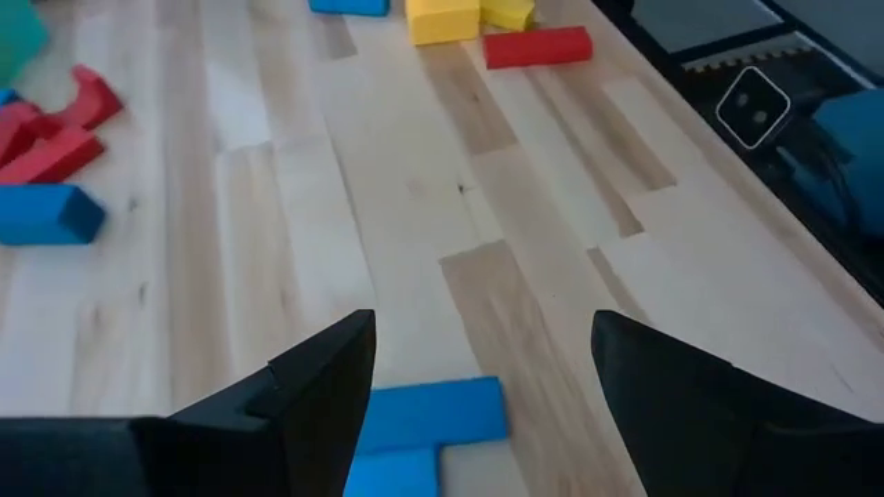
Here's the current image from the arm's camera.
With left and right reversed by mistake, which of the blue block at (50, 214) or the red block at (560, 46) would be picked as 'the one on the right'? -> the blue block
If you crop this photo a little at a time from the bottom edge, which of the red block at (560, 46) or the blue block at (50, 214) gets cut off first? -> the blue block
If a scanner read this picture from top to bottom, which of the yellow block at (446, 22) or the blue block at (50, 214) would get scanned first? -> the yellow block
Which way does the blue block at (50, 214) slide in the picture if it's pulled toward the yellow block at (446, 22), left or right? -> right
